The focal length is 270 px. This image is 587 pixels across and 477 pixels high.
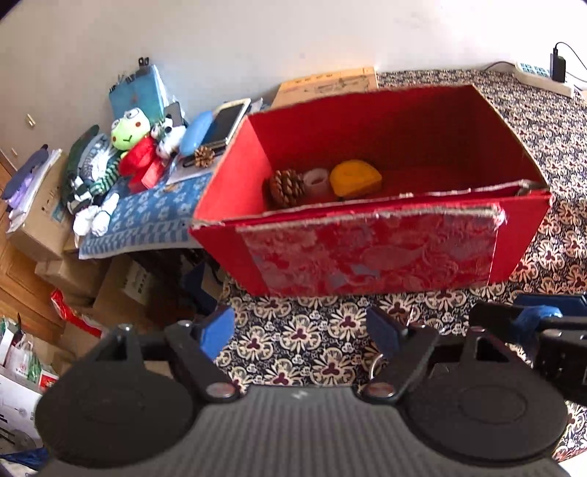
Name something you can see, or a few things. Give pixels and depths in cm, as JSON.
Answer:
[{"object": "tape roll", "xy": [317, 182], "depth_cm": 37.3}, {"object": "red box", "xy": [371, 253], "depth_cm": 20.4}, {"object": "pine cone", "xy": [286, 187], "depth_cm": 33.4}, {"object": "yellow case", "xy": [354, 178], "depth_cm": 33.2}]

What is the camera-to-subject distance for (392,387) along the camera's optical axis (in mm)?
59

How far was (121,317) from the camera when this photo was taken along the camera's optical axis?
96.6 cm

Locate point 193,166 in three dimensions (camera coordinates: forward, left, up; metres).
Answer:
(0.572, 0.249, 0.177)

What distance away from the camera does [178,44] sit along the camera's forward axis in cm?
55.0

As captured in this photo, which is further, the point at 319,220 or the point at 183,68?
the point at 183,68

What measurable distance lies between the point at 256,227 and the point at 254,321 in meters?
0.135

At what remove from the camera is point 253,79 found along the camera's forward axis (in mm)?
638

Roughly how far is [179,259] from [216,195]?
0.836 m

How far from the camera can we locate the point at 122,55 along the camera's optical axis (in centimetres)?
55.9

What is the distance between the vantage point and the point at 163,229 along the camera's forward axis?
47.2 centimetres

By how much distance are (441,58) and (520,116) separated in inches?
10.60

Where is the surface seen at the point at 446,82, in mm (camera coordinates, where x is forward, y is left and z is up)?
(467, -320, 357)

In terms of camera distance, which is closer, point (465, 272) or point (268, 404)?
point (268, 404)

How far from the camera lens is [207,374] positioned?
0.065 meters

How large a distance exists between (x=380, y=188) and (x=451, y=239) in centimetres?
17.4

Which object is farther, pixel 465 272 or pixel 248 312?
pixel 248 312

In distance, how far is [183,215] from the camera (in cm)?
46.6
